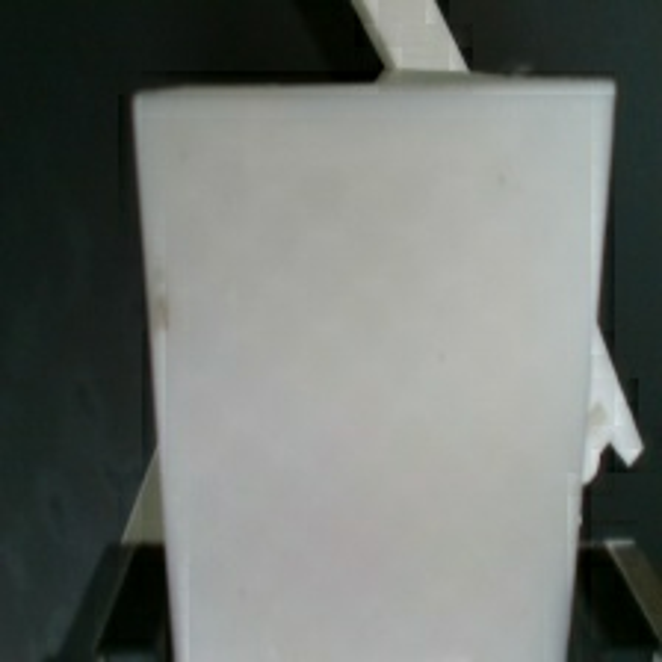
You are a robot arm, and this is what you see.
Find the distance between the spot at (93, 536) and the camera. Along the camera's viewing axis, the spot at (93, 536) is 236mm out.
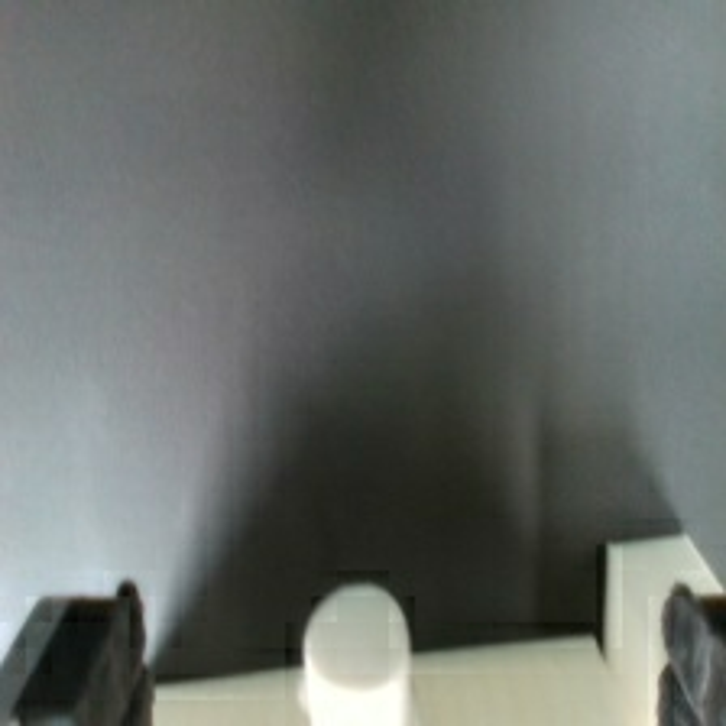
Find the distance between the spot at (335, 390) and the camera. Along the camera's viewing axis, the spot at (335, 390) is 121mm out.
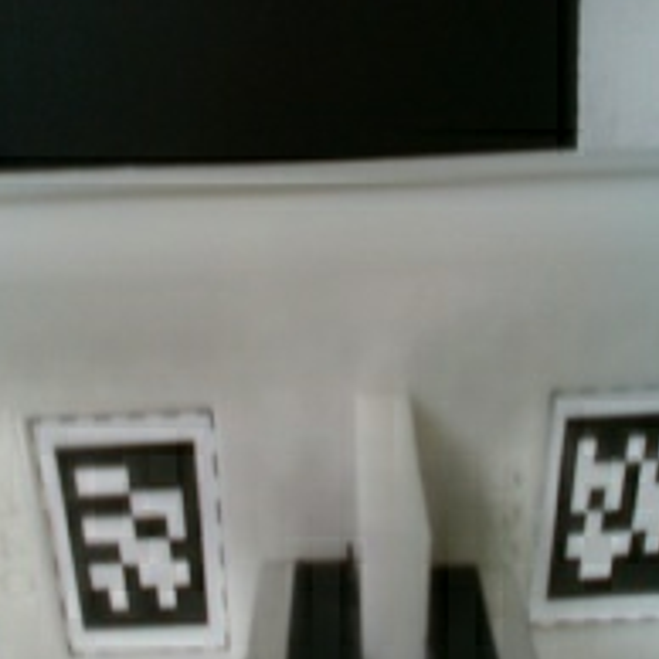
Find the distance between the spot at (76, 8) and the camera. Along the camera's viewing axis, the spot at (76, 8) is 123mm out.
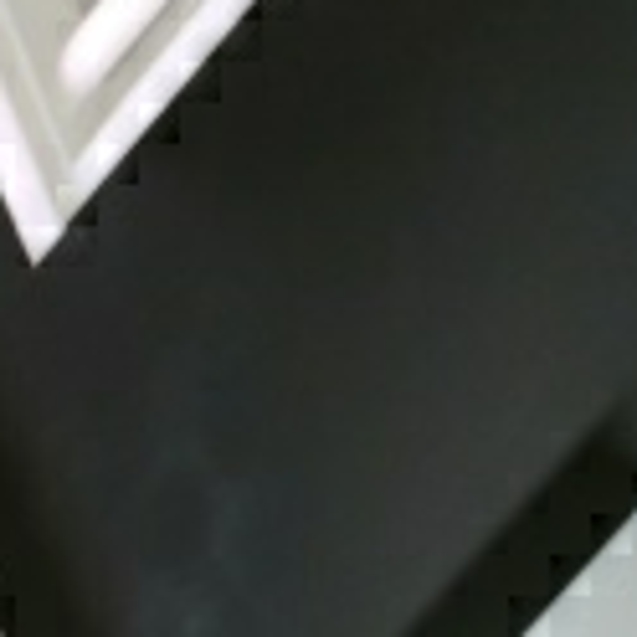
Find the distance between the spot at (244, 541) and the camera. Along the camera's viewing axis, the spot at (244, 541) is 210mm out.
